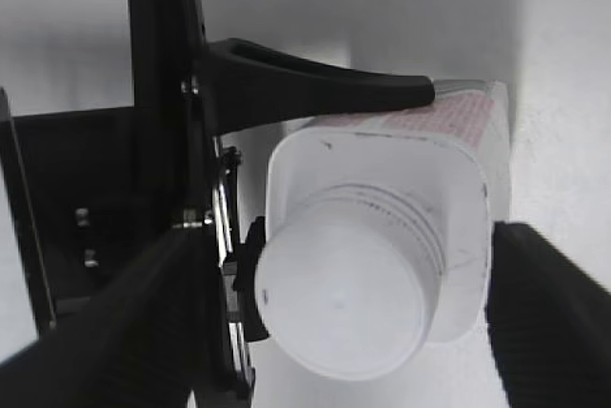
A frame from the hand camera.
What's the forward offset of the cap seen at (344, 295) from the fingertips along the tool axis? A rough figure will do.
=> 7 mm
How much should the hand move in the plane normal to the approach direction to point right at the cap seen at (344, 295)? A rough figure will do.
=> left 0 mm, then down 11 mm
